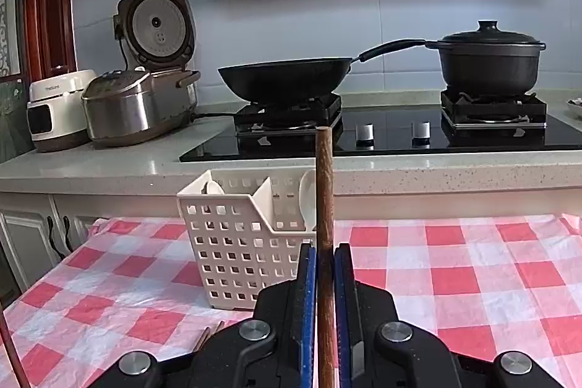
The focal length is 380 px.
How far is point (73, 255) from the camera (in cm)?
55.2
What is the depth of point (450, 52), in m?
0.75
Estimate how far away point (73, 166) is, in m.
0.77
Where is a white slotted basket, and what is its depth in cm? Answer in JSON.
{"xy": [247, 235], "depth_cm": 37.8}
